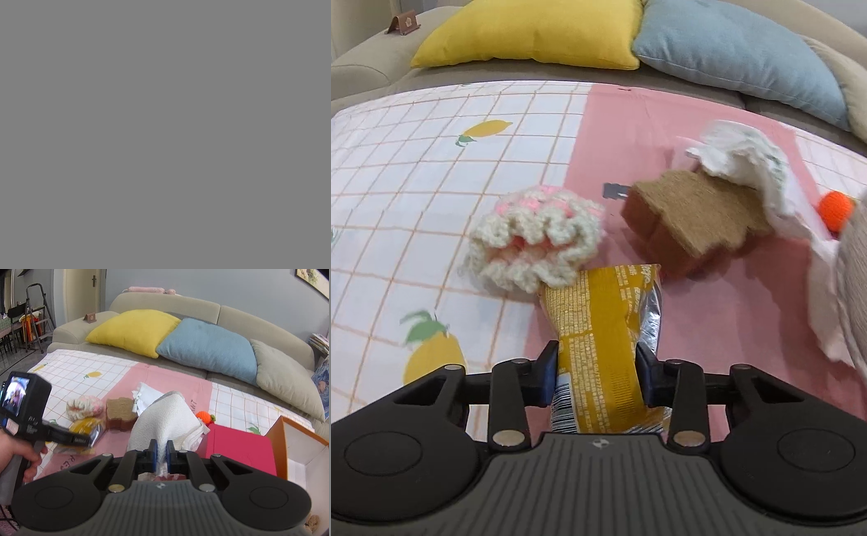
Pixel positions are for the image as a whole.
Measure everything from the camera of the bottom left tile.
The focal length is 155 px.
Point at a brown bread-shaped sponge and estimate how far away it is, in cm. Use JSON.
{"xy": [120, 413], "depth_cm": 32.2}
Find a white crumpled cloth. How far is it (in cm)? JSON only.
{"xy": [148, 396], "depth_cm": 29.3}
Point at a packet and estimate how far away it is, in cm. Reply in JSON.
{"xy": [88, 428], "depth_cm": 28.6}
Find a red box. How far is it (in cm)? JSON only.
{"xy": [240, 447], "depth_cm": 19.4}
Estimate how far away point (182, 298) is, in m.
1.031
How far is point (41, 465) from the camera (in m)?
0.239
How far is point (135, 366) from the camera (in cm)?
55.0
